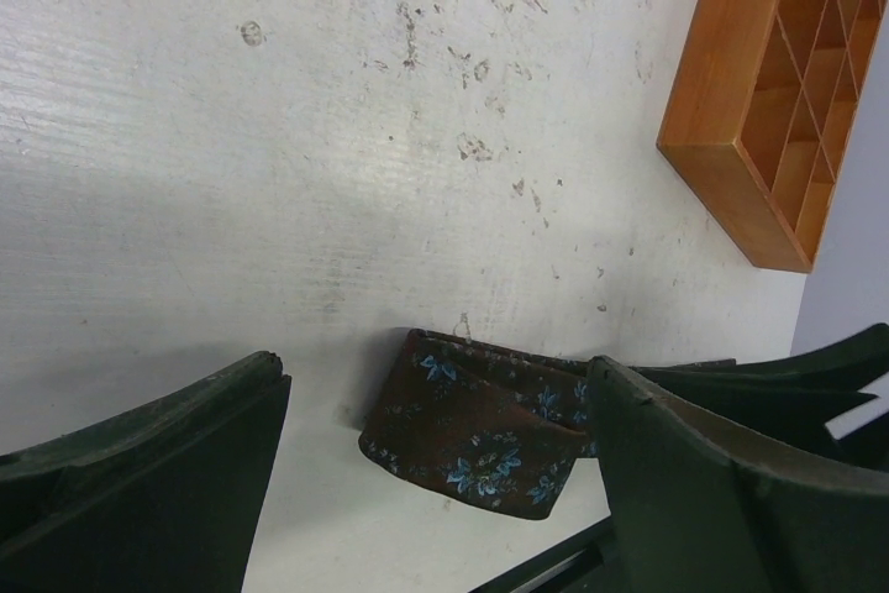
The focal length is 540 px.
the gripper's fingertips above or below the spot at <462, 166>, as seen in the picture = below
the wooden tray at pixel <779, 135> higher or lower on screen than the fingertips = higher
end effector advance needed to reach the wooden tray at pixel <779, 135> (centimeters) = 25
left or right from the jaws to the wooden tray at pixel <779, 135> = right
